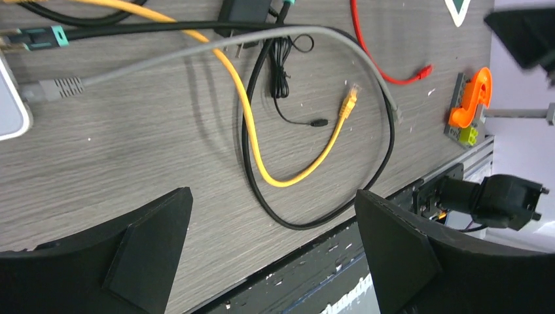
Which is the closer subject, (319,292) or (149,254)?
(149,254)

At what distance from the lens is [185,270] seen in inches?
10.46

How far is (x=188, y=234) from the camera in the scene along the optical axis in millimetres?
263

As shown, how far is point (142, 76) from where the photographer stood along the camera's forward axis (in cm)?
22.1

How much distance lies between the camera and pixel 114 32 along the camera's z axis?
0.620ft

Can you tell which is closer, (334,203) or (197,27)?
(197,27)

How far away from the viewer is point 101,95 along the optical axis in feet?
0.68

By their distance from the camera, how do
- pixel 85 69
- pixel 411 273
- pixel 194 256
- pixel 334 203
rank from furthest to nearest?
pixel 334 203 > pixel 194 256 > pixel 85 69 > pixel 411 273

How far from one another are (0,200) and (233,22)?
0.20 m

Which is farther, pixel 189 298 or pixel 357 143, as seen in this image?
pixel 357 143

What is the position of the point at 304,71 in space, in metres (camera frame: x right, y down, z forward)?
(0.031, -0.098, 0.320)

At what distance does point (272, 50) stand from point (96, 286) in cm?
25.6

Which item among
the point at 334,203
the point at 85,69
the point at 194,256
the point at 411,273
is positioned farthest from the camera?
the point at 334,203

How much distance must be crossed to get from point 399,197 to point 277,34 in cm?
37.1

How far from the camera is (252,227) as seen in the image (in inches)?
12.06

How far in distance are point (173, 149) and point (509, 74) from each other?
2.580ft

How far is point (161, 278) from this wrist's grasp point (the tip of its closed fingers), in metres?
0.07

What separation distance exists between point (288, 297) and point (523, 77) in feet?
2.37

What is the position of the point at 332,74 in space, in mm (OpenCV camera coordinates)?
(67, -103, 347)

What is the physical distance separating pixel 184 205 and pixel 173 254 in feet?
0.08

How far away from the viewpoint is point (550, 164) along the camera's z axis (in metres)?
0.66

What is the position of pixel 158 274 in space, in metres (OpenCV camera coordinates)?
(-0.046, 0.045, 0.108)

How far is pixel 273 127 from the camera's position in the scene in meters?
0.30

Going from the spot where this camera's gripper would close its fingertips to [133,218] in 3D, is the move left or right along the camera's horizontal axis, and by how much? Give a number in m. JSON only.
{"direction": "left", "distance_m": 0.047}

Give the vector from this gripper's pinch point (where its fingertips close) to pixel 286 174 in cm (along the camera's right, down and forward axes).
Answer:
(1.3, 0.1, 17.5)

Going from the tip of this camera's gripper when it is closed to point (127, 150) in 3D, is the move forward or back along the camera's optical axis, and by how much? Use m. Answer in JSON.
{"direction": "forward", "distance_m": 0.073}

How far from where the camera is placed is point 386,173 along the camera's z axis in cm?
45.2
